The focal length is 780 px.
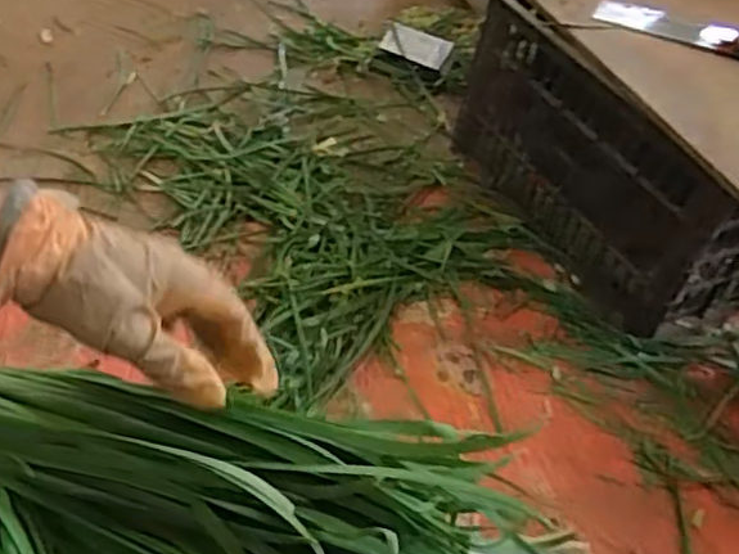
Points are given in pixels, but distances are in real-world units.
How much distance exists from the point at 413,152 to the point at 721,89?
0.451m

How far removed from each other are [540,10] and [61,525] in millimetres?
978

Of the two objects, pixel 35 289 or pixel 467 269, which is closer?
pixel 35 289

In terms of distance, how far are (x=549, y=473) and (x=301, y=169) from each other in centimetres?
57.6

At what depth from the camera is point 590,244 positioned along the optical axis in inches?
45.06

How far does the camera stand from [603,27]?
1.091 meters

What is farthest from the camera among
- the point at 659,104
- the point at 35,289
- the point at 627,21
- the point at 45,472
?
the point at 627,21

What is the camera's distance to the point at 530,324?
1103 mm

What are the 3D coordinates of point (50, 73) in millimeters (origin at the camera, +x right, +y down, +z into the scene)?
(-591, -377, 1377)

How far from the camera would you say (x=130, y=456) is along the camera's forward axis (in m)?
0.390

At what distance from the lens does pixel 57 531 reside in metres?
0.395

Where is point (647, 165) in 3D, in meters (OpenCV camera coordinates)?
(0.329, -0.137, 1.022)

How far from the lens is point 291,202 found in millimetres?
1154

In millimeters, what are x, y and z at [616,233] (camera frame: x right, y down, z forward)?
(319, -59, 1113)

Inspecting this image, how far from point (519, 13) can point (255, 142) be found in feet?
1.435

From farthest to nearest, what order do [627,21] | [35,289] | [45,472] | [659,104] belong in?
[627,21] > [659,104] > [45,472] > [35,289]

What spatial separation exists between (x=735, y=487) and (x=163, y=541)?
0.771m

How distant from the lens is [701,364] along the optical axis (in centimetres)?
108.9

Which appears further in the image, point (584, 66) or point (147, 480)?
point (584, 66)

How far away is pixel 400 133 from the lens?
136.2cm

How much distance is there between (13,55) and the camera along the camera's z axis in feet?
4.564

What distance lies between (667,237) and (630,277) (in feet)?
0.271

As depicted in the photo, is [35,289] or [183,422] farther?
[183,422]
